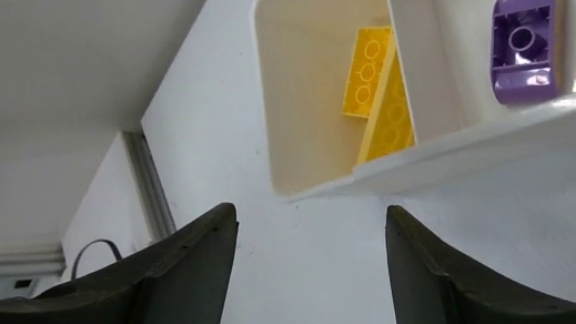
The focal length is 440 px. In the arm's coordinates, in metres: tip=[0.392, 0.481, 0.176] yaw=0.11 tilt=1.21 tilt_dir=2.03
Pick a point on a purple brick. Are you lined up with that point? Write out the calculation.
Purple brick: pixel (527, 46)
Spot straight below the gripper: (489, 230)
Offset right in the picture ≈ 0.041 m
Offset up in the picture ≈ 0.092 m
Picture right, in the arm's axes = (cos(yaw), sin(yaw)) = (cos(0.11), sin(0.11)) = (0.994, 0.110)
Picture up, in the arm's axes = (-sin(yaw), cos(yaw)) = (-0.110, 0.994)
Move = offset right * picture right + offset up * picture up = 0.041 * (0.994, 0.110) + 0.092 * (-0.110, 0.994) = (0.031, 0.096) m
Goal = tip + move = (0.392, 0.481) + (0.031, 0.096) = (0.423, 0.577) m
Distance to move = sqrt(0.031^2 + 0.096^2) = 0.101 m
Lined up (within 0.02 m)? 0.101 >= 0.02, so no
